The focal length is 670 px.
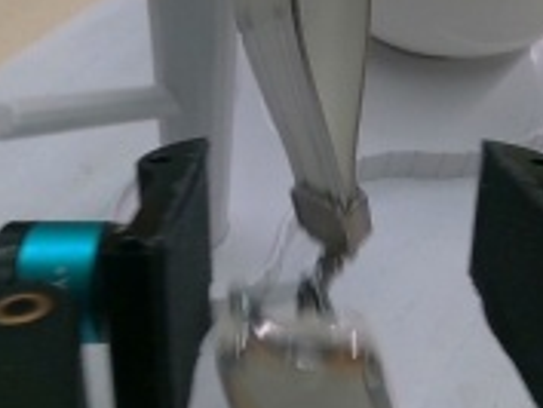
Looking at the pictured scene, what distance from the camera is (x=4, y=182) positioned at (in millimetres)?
237

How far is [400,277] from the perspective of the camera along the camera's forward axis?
0.230 meters

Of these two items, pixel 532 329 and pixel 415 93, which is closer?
pixel 532 329

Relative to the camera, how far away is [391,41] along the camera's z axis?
0.833 ft

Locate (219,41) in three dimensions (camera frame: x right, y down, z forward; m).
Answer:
(-0.011, -0.035, 0.142)

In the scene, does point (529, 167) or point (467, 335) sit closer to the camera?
point (529, 167)

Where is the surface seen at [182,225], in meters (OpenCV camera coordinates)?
(-0.011, 0.003, 0.085)

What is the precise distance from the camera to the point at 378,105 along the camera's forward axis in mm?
257

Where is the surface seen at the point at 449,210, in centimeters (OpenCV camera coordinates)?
(6.6, 0.2, 24.8)

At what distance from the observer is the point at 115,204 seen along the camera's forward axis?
9.27 inches

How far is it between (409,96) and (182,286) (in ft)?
0.640

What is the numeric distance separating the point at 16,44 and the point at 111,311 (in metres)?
0.252

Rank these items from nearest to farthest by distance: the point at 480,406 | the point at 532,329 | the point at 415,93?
the point at 532,329 → the point at 480,406 → the point at 415,93

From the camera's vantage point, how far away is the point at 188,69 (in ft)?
0.480

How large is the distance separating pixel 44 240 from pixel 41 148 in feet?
0.579

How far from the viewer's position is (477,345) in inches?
8.61

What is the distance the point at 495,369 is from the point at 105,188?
14.5 cm

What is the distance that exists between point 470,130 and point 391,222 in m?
0.050

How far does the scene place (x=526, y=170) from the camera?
0.305 feet

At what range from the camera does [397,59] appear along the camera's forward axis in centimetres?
27.2

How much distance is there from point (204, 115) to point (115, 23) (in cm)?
14.9

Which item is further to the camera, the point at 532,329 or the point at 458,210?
the point at 458,210

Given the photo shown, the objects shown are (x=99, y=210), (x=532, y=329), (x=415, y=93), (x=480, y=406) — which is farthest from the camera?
(x=415, y=93)
